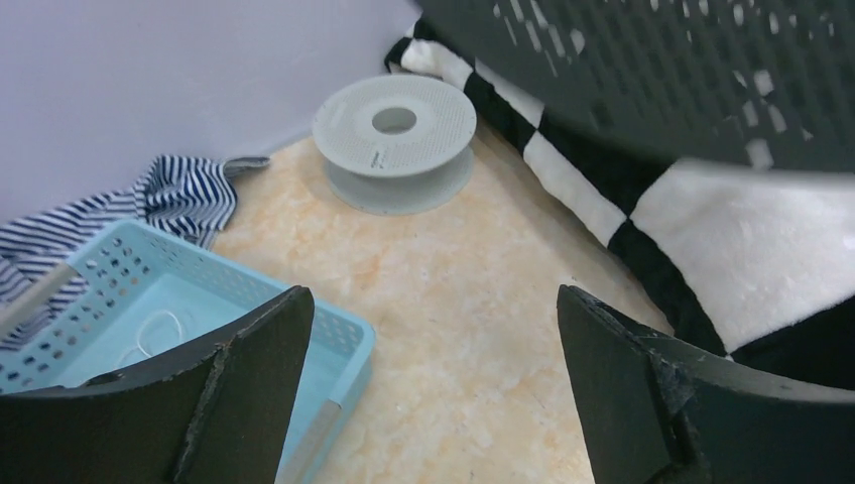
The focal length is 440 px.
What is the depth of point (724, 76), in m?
0.073
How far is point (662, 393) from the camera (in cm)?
8.1
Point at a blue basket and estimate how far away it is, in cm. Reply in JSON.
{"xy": [338, 328], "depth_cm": 36.4}
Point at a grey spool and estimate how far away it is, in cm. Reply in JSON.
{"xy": [393, 141], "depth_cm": 50.6}
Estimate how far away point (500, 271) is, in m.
0.470
